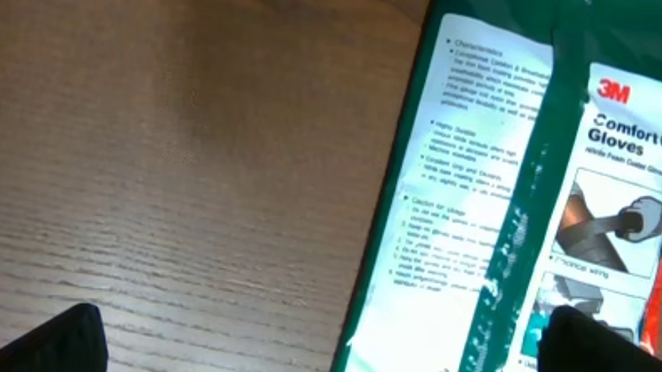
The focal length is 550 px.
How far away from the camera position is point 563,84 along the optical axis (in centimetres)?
23.3

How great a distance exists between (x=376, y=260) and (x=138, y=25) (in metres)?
0.138

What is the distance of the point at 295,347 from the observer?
0.242 m

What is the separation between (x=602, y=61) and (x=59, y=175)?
234mm

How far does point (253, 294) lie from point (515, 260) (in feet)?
0.372

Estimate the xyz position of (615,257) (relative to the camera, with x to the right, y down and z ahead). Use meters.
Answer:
(0.125, 0.031, 0.244)

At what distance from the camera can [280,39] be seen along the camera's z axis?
0.223 metres

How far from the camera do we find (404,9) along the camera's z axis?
232 millimetres

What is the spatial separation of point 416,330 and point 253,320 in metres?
0.070

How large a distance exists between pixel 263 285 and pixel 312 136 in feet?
0.219

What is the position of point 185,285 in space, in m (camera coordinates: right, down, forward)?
(-0.061, 0.041, 0.229)

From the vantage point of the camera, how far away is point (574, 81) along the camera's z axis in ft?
0.768

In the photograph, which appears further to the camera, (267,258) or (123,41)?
(267,258)

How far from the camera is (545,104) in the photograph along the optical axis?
23.3 centimetres

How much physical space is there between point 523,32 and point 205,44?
0.444ft

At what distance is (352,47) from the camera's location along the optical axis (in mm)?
229

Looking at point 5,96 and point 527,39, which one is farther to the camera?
point 527,39

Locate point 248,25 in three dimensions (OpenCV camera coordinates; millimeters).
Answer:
(-34, -66, 220)

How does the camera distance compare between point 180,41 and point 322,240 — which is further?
point 322,240

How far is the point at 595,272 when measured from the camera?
0.243 meters

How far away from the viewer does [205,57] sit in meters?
0.218
